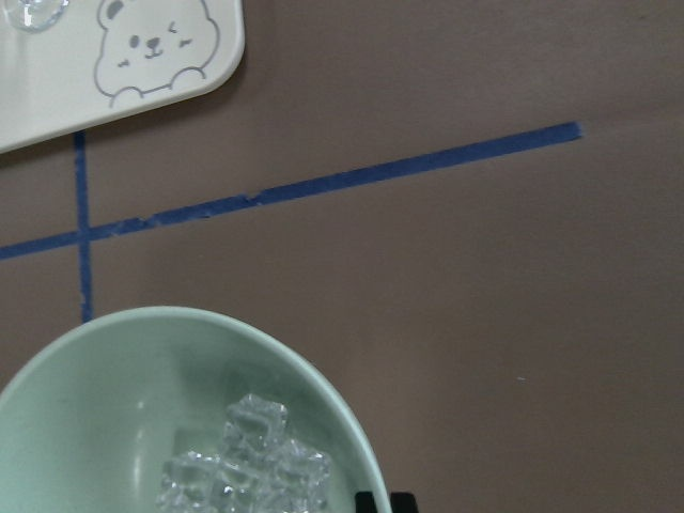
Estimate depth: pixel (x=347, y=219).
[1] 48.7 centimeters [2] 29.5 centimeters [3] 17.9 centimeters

2

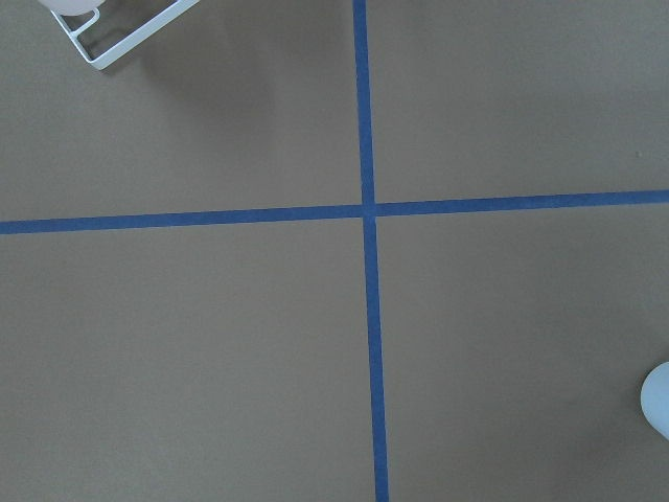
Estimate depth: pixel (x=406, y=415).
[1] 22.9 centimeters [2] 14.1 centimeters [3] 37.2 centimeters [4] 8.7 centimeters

3

